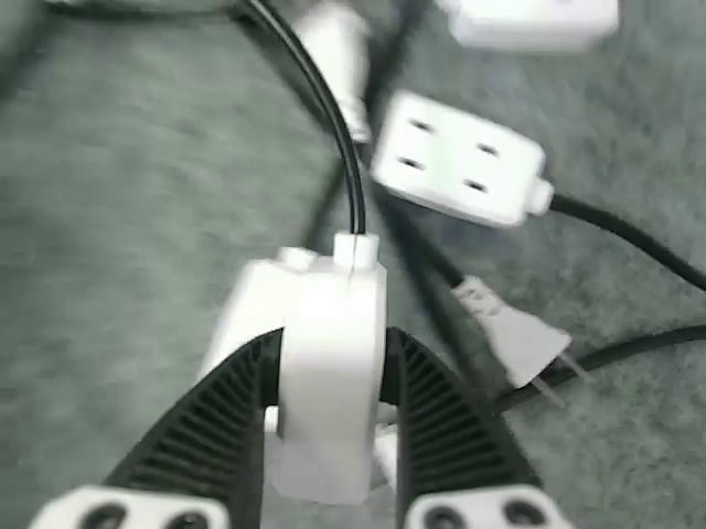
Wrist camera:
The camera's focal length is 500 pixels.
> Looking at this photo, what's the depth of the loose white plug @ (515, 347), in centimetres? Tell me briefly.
The depth of the loose white plug @ (515, 347) is 17.0cm.
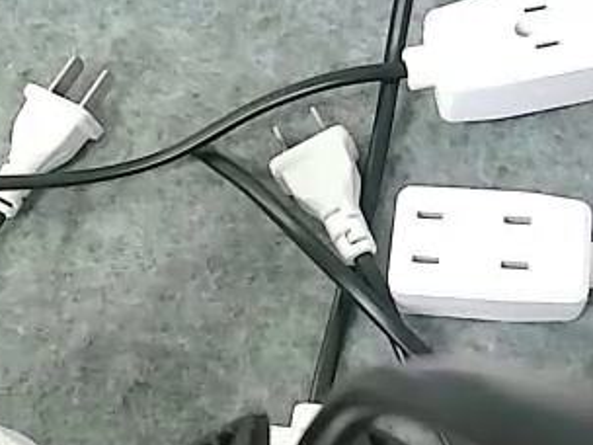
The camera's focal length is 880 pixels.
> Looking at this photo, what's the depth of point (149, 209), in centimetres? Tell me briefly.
The depth of point (149, 209) is 26.5cm.
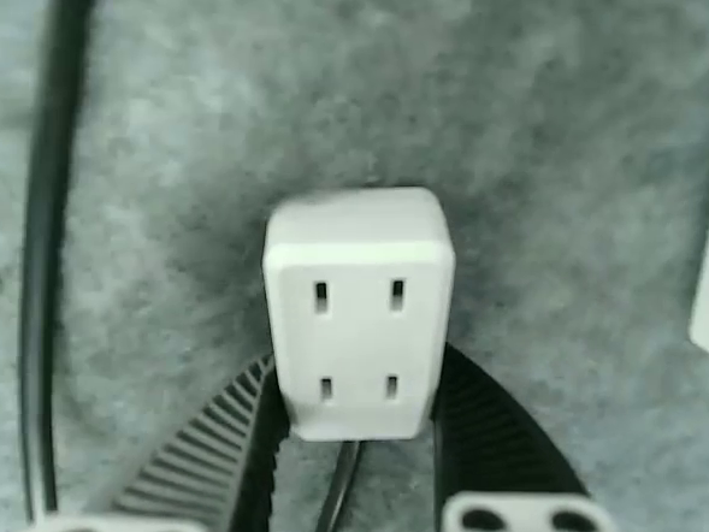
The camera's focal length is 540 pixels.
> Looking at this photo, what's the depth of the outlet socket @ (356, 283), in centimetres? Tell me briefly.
The depth of the outlet socket @ (356, 283) is 8.5cm.
